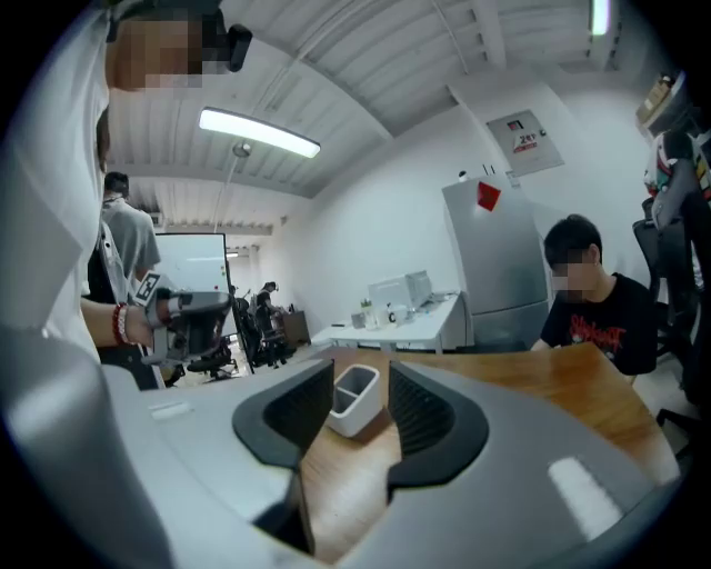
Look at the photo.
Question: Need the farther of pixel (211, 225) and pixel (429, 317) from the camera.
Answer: pixel (211, 225)

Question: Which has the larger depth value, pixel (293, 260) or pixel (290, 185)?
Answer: pixel (293, 260)

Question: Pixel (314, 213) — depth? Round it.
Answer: about 2.8 metres

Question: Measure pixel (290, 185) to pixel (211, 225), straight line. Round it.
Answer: about 2.1 metres

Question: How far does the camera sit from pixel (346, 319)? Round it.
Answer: about 2.6 metres

